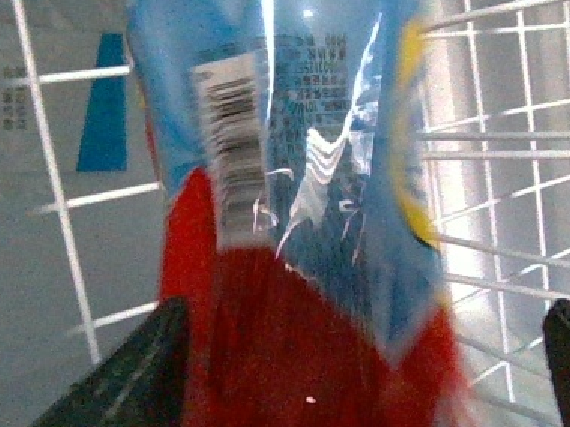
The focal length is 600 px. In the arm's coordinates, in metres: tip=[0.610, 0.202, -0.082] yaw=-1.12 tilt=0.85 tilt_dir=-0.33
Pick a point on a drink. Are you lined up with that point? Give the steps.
Drink: pixel (285, 223)
Going straight down, the gripper lands at: (360, 319)
Error right in the image ≈ -0.012 m
Error up in the image ≈ 0.016 m
Image right, in the arm's axes = (cos(yaw), sin(yaw)) = (cos(-1.12), sin(-1.12)) = (0.436, -0.900)
Image up, in the arm's axes = (-sin(yaw), cos(yaw)) = (0.900, 0.436)
Move = error right × image right + error up × image up = -0.012 × (0.436, -0.900) + 0.016 × (0.900, 0.436) = (0.009, 0.018) m
Target = tip + move = (0.610, 0.202) + (0.009, 0.018) = (0.619, 0.220) m
Length of the move = √(0.009² + 0.018²) = 0.02012 m
Lined up (within 0.02 m)? 0.02012 ≥ 0.02, so no
